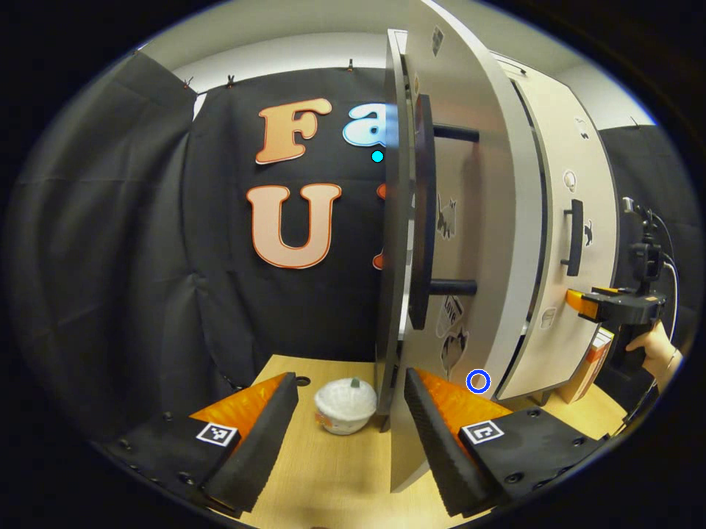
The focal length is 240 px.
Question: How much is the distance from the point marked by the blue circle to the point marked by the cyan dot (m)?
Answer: About 0.781m.

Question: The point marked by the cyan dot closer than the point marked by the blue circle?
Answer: No.

